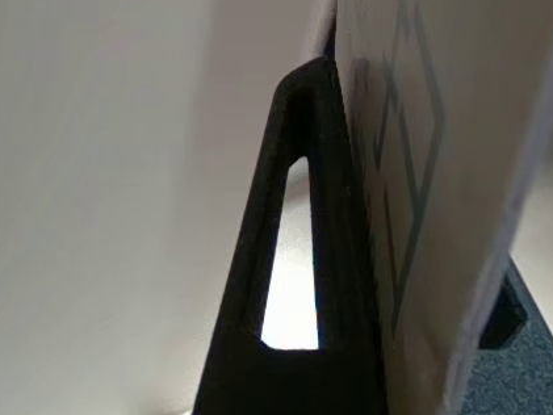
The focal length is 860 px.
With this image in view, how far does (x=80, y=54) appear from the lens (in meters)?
0.56

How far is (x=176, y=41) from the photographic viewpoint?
60.2cm

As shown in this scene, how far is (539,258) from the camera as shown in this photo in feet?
4.50

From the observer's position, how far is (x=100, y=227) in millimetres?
698

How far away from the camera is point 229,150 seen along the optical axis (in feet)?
2.40

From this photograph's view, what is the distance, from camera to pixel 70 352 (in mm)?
800

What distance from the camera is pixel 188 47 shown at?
0.61 meters

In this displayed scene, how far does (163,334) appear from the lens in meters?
0.88

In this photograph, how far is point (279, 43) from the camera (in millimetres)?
672
